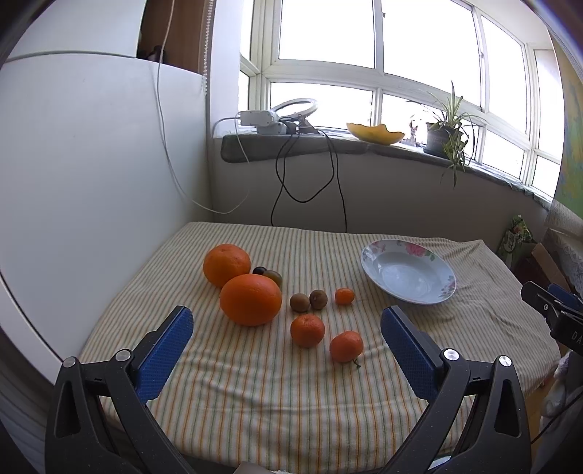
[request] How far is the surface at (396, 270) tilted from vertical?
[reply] ~83°
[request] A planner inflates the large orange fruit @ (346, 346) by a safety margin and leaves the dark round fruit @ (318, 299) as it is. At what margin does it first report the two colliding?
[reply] ~7.0 cm
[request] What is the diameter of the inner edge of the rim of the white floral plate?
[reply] ~15.9 cm
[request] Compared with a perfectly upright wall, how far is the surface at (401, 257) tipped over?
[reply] ~63°
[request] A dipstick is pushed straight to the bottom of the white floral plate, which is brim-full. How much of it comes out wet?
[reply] ~2.7 cm
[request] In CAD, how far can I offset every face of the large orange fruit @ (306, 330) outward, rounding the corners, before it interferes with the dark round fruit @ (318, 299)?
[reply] ~4.1 cm
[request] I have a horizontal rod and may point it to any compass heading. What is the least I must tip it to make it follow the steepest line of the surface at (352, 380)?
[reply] ~0°
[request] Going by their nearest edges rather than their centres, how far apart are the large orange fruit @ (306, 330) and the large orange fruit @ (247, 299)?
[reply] ~2.3 cm
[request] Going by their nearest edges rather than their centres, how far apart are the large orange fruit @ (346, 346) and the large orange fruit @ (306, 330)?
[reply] ~1.3 cm
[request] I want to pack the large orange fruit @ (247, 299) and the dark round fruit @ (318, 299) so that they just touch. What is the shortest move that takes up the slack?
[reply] ~4.7 cm
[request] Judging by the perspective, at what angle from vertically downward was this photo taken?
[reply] ~61°
